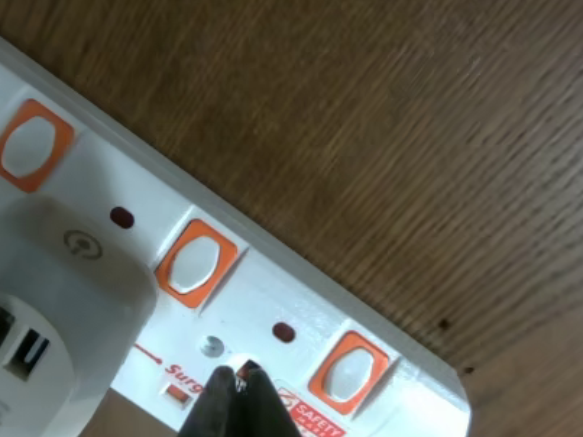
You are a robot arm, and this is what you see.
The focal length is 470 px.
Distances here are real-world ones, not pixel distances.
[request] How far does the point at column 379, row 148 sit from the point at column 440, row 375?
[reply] Approximately 70 millimetres
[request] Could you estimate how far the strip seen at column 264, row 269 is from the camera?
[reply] Approximately 128 millimetres
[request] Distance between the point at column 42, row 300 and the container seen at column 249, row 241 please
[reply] Not in this picture
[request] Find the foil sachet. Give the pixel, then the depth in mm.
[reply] Not in view
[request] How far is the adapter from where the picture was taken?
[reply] Approximately 95 millimetres
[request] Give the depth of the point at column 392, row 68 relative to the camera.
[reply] Approximately 134 millimetres
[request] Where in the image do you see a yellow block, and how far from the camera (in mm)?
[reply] Can't see any yellow block
